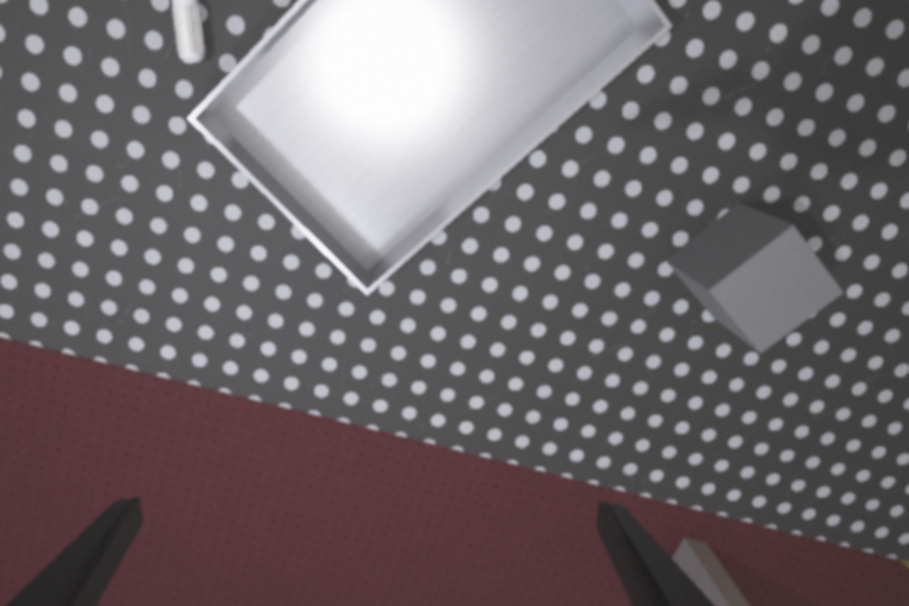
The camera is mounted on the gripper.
How far are the gripper fingertips from the tray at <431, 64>, in cm? Digits only.
=> 32.8
Which direction, left or right, aligns the end effector with the surface at <275, 139>?
=> left
Is the surface at <275, 139> beyond where the jaws end up after a 16 cm advance along their pointing direction?
=> yes
